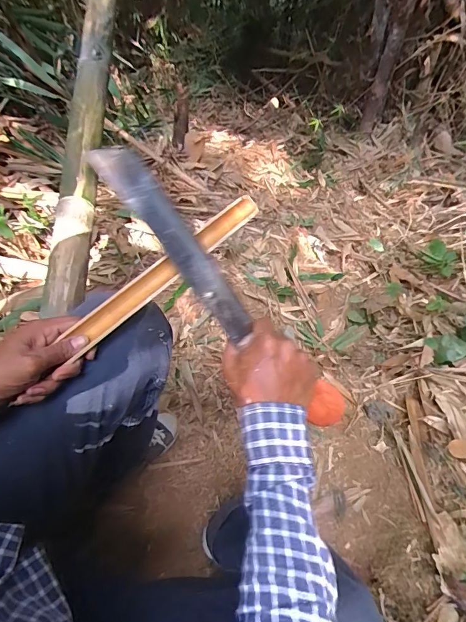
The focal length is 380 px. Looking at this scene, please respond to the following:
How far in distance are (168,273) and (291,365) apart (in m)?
0.17

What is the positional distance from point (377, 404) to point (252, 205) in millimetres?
767

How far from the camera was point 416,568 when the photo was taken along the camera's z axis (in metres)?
0.68

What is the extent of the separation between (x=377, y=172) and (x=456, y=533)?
2.42 metres

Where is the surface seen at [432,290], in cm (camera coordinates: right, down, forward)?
(76.0, -7.7, 143.2)

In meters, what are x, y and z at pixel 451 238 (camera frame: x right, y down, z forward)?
(0.895, -0.296, 1.536)

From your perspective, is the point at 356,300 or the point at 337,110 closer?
the point at 356,300

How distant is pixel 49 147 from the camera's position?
1711mm

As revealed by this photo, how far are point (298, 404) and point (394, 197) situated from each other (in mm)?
2192

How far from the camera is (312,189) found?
2.44 metres

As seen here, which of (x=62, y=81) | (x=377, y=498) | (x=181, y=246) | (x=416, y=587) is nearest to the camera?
(x=181, y=246)

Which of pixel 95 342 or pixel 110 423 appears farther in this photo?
pixel 110 423

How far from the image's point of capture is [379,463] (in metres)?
0.88

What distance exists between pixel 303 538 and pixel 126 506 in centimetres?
50.7

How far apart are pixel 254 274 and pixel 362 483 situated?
2.975 ft

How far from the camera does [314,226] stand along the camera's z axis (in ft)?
7.07

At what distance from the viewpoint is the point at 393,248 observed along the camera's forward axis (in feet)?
6.12

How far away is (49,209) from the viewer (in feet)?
4.52

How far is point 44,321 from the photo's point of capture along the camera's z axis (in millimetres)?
409

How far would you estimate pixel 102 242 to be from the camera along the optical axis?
4.712 ft

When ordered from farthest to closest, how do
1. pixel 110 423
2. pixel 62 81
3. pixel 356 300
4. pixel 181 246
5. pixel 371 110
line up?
1. pixel 371 110
2. pixel 62 81
3. pixel 356 300
4. pixel 110 423
5. pixel 181 246

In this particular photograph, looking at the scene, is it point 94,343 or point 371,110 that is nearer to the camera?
point 94,343

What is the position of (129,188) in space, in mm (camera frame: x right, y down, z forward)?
(-107, -126, 400)
